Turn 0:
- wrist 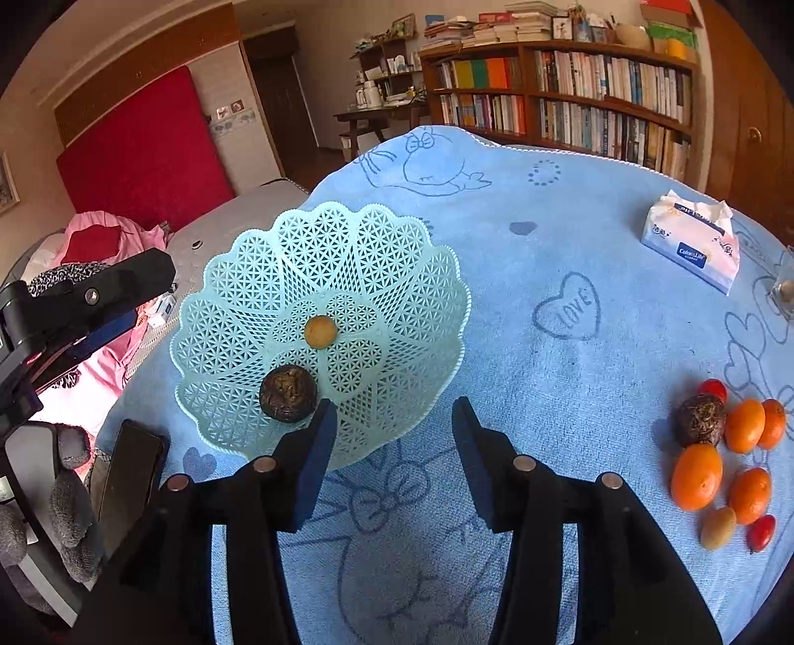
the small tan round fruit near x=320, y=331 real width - 2.6 cm
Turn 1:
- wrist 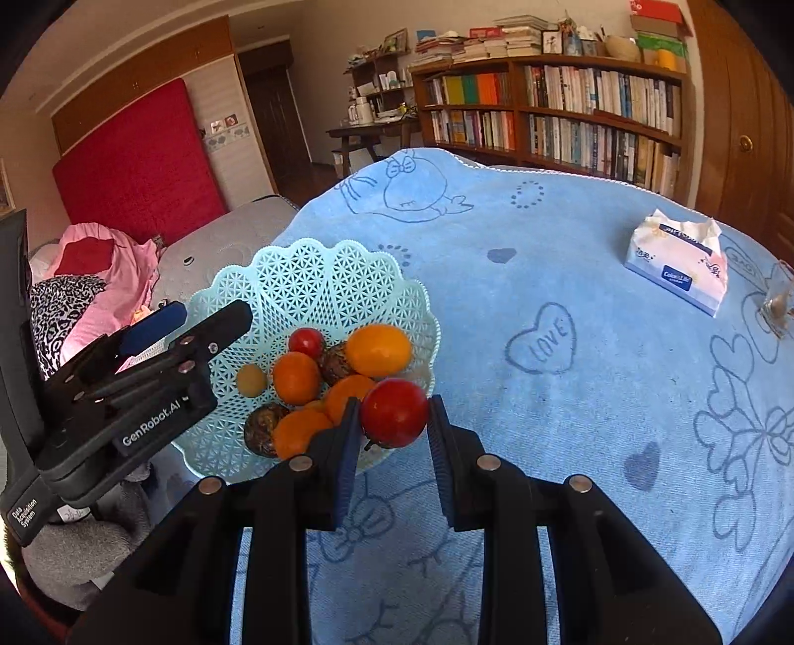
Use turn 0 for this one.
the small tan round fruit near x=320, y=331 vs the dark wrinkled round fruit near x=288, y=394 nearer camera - The dark wrinkled round fruit
